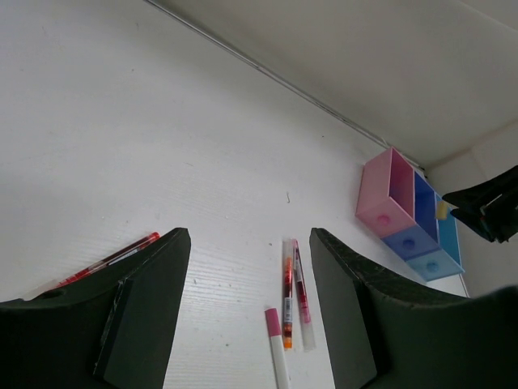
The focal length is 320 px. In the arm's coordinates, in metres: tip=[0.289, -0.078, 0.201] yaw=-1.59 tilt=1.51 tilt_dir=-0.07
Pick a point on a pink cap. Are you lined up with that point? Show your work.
Pink cap: at (272, 318)
Going straight down, the gripper lands at: (128, 318)
Offset right in the image ≈ 0.160 m
Offset up in the image ≈ 0.022 m
Image right, in the arm's axes = (cos(yaw), sin(yaw)) = (cos(-1.59), sin(-1.59)) = (-0.019, -1.000)
Image up, in the arm's axes = (-sin(yaw), cos(yaw)) = (1.000, -0.019)
Move = offset right × image right + offset up × image up = 0.160 × (-0.019, -1.000) + 0.022 × (1.000, -0.019) = (0.019, -0.160) m
Target = tip + move = (0.289, -0.078) + (0.019, -0.160) = (0.308, -0.238) m
Length of the move = √(0.019² + (-0.160)²) = 0.161 m
Lined up (within 0.02 m)? 0.161 ≥ 0.02, so no
